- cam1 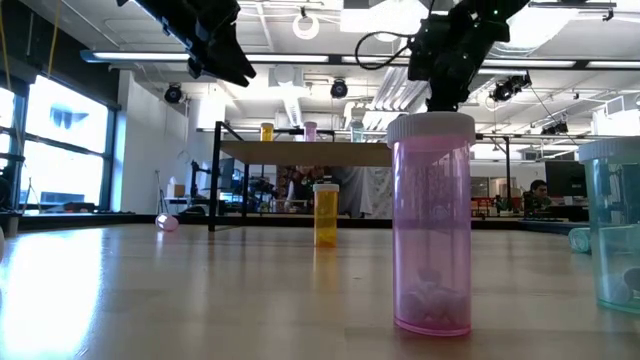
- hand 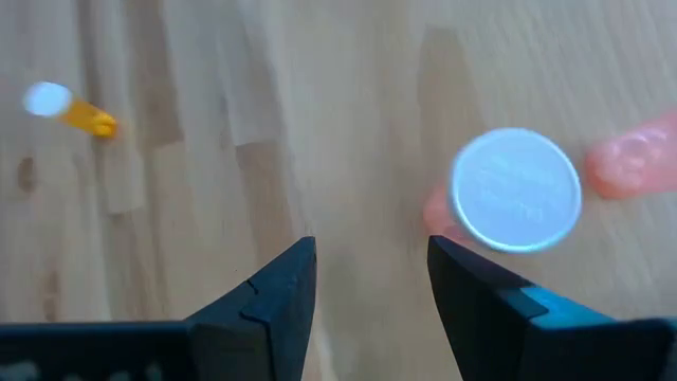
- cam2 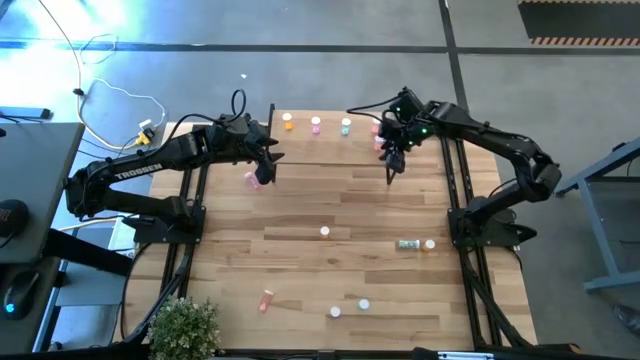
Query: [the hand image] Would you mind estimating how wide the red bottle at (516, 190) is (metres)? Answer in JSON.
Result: {"answer_m": 0.028}
